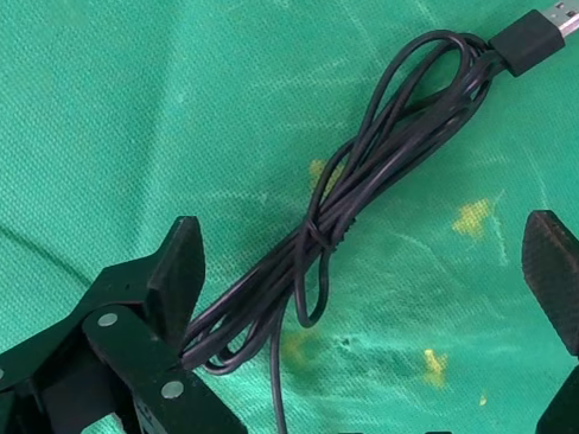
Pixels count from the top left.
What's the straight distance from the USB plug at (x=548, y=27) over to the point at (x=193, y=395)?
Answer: About 5.9 inches
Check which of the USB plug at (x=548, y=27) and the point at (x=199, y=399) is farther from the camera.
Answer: The USB plug at (x=548, y=27)
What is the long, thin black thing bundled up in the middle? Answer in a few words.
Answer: A USB cable
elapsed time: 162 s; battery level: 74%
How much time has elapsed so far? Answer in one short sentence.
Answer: The elapsed time is 162 seconds.
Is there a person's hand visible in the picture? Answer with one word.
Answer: No
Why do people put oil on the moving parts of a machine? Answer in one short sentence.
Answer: Oil reduces friction and wear between the moving parts.
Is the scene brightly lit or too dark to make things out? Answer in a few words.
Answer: Brightly lit
